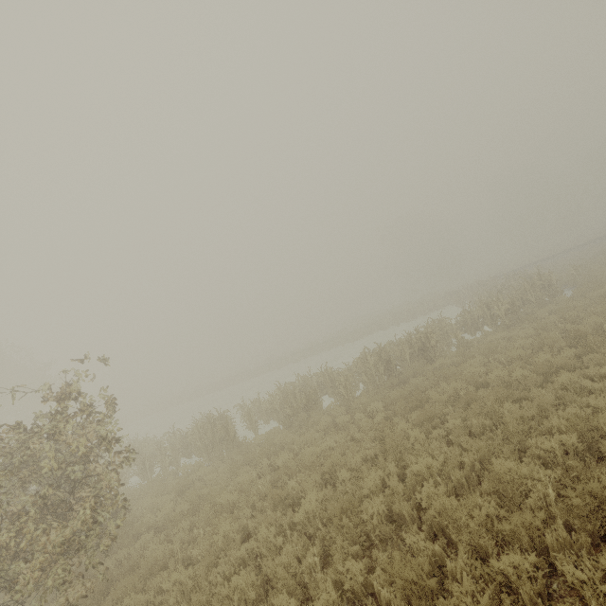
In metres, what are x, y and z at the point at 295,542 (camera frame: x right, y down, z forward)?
(-0.13, 4.45, 5.64)

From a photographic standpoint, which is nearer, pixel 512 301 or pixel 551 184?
pixel 512 301

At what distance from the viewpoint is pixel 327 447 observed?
9250 millimetres

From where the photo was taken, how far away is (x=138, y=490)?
11.9m

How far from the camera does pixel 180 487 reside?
10.8 m

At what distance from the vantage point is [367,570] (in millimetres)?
4855

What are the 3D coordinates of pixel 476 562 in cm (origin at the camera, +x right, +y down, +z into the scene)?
(220, 329, 384)

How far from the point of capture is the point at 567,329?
1132 cm

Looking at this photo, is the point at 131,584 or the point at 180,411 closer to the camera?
the point at 131,584

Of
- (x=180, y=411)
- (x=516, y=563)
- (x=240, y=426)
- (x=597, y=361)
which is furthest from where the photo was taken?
(x=180, y=411)

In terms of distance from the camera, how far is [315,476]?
7641mm

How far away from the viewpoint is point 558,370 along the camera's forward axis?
8.60m

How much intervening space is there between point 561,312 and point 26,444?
18.3 meters

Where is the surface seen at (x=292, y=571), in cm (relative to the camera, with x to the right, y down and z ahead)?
(-18, 438, 494)

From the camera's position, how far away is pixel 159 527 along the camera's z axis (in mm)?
8703

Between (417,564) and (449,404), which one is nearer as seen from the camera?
(417,564)

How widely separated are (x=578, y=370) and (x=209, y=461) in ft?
44.9

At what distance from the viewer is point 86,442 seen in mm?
6895

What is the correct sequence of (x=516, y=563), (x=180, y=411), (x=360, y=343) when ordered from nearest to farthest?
(x=516, y=563) → (x=360, y=343) → (x=180, y=411)

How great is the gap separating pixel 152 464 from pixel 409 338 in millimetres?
14537
